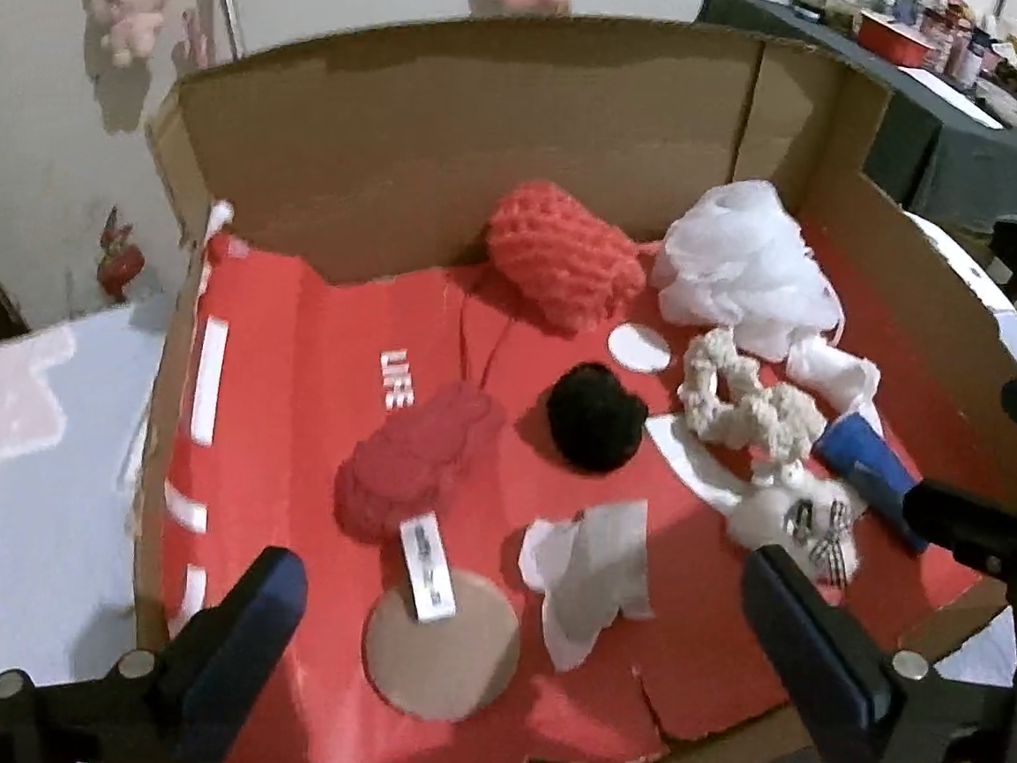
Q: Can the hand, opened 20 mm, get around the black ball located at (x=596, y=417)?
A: no
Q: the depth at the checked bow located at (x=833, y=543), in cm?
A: 18.7 cm
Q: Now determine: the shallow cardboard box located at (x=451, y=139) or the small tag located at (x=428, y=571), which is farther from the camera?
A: the shallow cardboard box
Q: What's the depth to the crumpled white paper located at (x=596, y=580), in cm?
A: 17.7 cm
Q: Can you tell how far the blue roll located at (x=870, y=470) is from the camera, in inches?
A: 8.2 in
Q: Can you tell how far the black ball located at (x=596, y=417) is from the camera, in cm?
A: 20.0 cm
